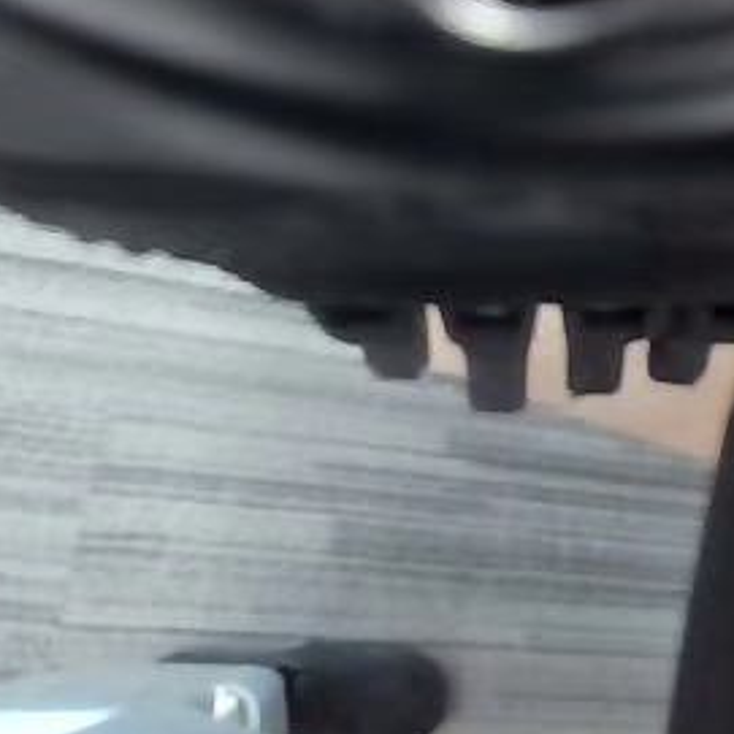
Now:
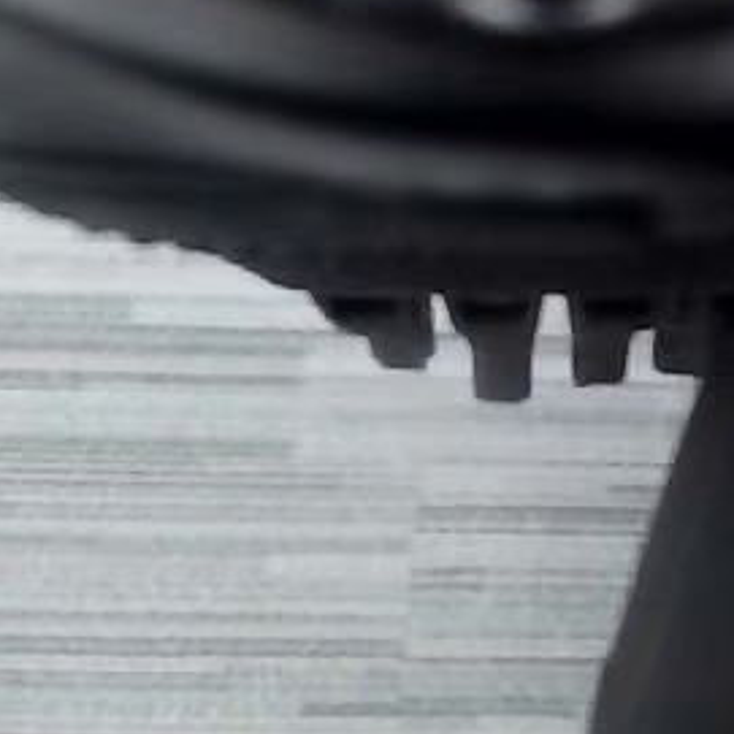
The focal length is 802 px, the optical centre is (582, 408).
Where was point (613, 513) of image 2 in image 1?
[316, 490]
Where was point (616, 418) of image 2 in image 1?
[335, 393]
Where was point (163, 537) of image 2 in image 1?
out of view
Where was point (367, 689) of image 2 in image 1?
[10, 654]
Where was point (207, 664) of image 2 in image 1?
out of view
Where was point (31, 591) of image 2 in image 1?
out of view
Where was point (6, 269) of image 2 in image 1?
out of view
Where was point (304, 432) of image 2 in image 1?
out of view
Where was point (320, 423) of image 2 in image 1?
out of view
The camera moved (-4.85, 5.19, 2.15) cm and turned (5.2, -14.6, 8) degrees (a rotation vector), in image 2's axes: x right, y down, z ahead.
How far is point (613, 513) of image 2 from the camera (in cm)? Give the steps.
In image 1: (316, 490)
Lens distortion: small
Corrected for the turn = (316, 490) rotated by (-5.2, 14.6, -8) degrees = (545, 580)
Disparity in x = 545 - 613 = -68 px
Pixels from centre = 545 - 582 = -37 px
Depth = (focal length * move right - pixels from centre * move ahead) / disparity = (802 * (-4.85) - (-37) * 2.15) / (-68) = (-3889.7 - (-79.55)) / (-68) = -3810.15 / (-68) = 56.0 cm
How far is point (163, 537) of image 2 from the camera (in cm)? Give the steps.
In image 1: out of view, so can't triangulate
Depth by eye ≈ 53.8 cm
